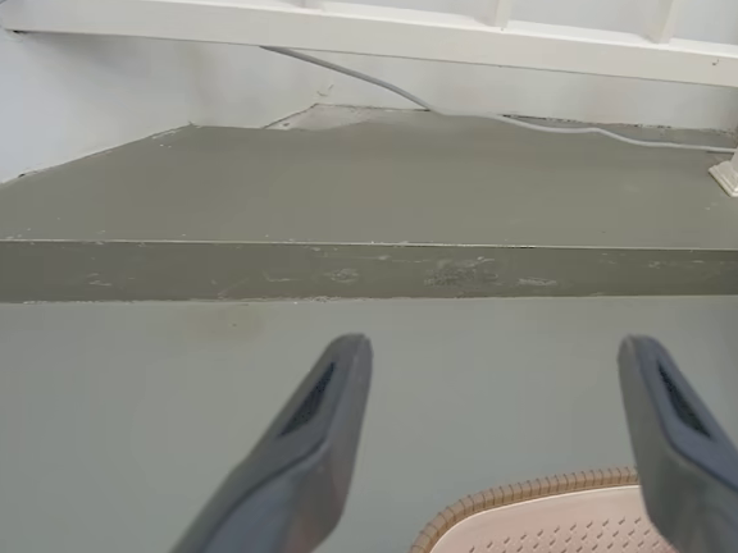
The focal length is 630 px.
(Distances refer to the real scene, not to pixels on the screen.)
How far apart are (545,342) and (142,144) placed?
1.698ft

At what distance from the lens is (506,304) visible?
69.9 centimetres

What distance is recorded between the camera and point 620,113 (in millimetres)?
934

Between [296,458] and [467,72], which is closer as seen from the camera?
[296,458]

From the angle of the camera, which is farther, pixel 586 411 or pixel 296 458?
pixel 586 411

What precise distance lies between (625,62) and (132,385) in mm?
602

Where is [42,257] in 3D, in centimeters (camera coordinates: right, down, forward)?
(-30.4, -1.6, 64.5)

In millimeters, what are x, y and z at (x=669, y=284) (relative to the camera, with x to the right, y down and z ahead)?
(361, 8, 711)

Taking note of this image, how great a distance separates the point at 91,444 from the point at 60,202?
26.3 cm

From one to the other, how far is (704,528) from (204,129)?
0.826 m

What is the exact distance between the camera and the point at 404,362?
0.628 metres

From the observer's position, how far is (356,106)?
36.33 inches

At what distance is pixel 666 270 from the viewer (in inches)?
27.43

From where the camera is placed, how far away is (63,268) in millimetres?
654

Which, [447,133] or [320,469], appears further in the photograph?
[447,133]

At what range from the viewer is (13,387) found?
59.3 cm

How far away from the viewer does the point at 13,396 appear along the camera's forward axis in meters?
0.586
